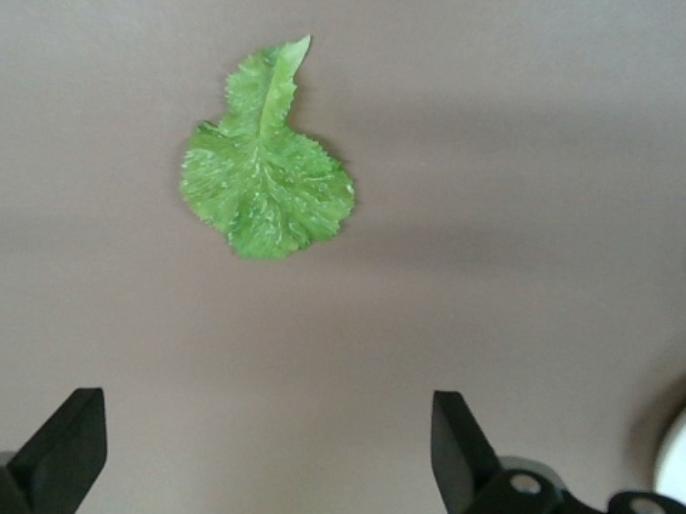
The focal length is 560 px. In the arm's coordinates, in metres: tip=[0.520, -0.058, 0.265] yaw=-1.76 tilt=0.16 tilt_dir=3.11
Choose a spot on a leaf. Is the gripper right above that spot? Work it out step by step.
Leaf: pixel (262, 182)
Spot straight below the gripper: (280, 209)
Error right in the image ≈ -0.013 m
Error up in the image ≈ 0.022 m
Image right, in the arm's axes = (cos(yaw), sin(yaw)) = (cos(-1.76), sin(-1.76)) = (-0.188, -0.982)
Image up, in the arm's axes = (-sin(yaw), cos(yaw)) = (0.982, -0.188)
Move = error right · image right + error up · image up = -0.013 · (-0.188, -0.982) + 0.022 · (0.982, -0.188) = (0.024, 0.009) m
New position = tip + move = (0.520, -0.058) + (0.024, 0.009) = (0.544, -0.049) m
Length of the move = √(0.024² + 0.009²) = 0.026 m
Lined up (within 0.02 m)? 0.026 ≥ 0.02, so no
